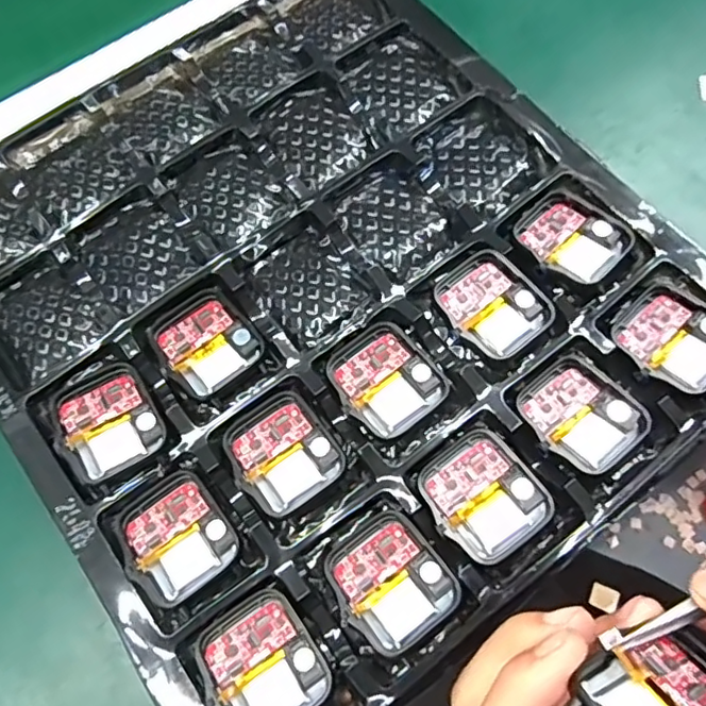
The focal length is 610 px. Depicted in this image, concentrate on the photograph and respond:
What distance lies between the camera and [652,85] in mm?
324

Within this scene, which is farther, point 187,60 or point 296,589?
point 187,60

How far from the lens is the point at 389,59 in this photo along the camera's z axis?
0.302 metres

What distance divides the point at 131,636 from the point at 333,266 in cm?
16.2

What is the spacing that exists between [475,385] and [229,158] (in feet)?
0.500

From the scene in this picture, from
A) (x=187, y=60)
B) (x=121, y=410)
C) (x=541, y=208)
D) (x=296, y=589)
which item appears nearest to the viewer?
(x=296, y=589)

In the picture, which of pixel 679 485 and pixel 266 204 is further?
pixel 679 485

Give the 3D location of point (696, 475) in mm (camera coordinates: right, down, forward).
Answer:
(532, 191, 960)

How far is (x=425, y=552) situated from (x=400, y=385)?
0.064m

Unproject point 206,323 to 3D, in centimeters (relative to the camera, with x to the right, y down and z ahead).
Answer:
(-6.1, -1.2, 25.4)

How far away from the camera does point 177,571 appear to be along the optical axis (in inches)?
8.65

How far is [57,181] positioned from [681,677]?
0.997 ft

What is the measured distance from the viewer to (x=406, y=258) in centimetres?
26.4

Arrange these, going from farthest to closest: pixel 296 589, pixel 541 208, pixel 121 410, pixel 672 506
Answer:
pixel 672 506, pixel 541 208, pixel 121 410, pixel 296 589

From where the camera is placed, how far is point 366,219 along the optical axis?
272 mm

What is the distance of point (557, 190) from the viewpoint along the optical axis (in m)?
0.268

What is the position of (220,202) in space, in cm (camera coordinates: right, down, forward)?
(-5.9, -6.7, 27.4)

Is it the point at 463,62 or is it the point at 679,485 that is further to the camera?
the point at 679,485

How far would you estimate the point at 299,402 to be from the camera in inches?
9.46

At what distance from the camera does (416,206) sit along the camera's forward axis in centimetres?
27.5

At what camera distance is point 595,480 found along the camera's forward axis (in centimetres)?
22.3

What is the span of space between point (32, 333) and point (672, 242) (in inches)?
10.56

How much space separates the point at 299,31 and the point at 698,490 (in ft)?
3.033
